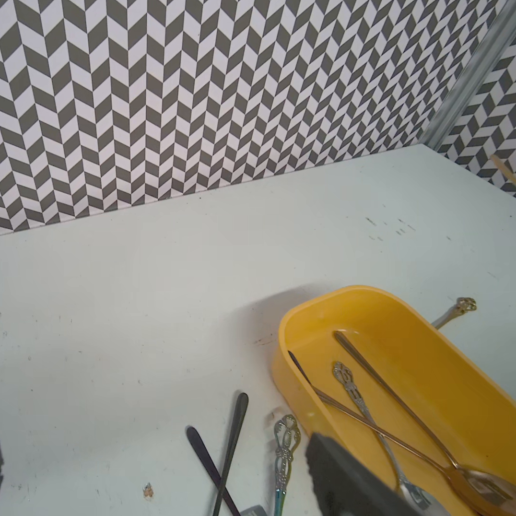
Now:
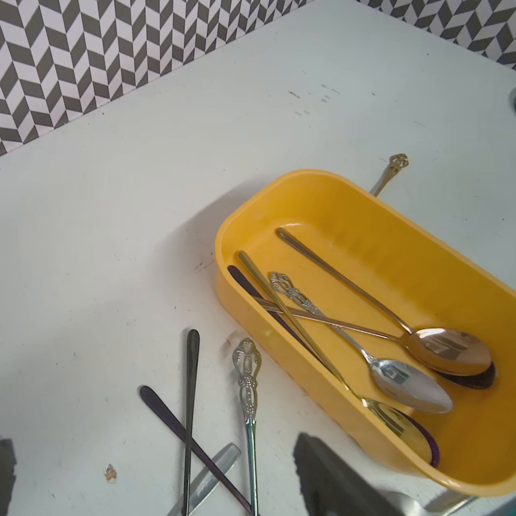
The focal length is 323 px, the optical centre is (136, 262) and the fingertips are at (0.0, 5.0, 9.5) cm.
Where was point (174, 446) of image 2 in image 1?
[208, 488]
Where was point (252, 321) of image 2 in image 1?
[299, 400]
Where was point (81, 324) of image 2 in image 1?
[148, 358]
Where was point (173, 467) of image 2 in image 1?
[204, 507]
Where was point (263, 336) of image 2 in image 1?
[307, 417]
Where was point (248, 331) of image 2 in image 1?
[292, 409]
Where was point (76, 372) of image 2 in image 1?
[137, 396]
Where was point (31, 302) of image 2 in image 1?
[111, 328]
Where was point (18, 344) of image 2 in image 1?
[95, 357]
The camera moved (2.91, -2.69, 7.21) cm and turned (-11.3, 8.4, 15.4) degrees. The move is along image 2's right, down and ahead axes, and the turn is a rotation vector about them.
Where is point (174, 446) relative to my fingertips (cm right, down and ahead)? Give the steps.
In image 1: (208, 488)
Lens distortion: small
Without the rotation = (208, 488) rotated by (11.3, -8.4, -15.4) degrees = (197, 382)
Parallax in y = 382 - 446 = -64 px
Pixels from centre = 382 - 262 = 120 px
Depth = (focal length * move down - pixels from centre * move ahead) / parallax = (323 * (-2.69) - 120 * 7.21) / (-64) = (-868.87 - 865.2) / (-64) = -1734.07 / (-64) = 27.1 cm
Right of the camera ≈ 3.1 cm
Down from the camera ≈ 14.4 cm
Offset = (right, down, depth) - fingertips = (3.1, 14.4, 27.1) - (0.0, 5.0, 9.5) = (3.1, 9.4, 17.6) cm
Between the fingers? no
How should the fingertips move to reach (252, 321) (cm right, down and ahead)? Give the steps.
In image 1: (299, 400)
Lens distortion: small, but non-square pixels can throw off triangulation
Depth by eye ≈ 27.7 cm
Right of the camera ≈ 9.9 cm
Down from the camera ≈ 4.7 cm
Offset = (right, down, depth) - fingertips = (9.9, 4.7, 27.7) - (0.0, 5.0, 9.5) = (9.9, -0.3, 18.2) cm
Between the fingers? no
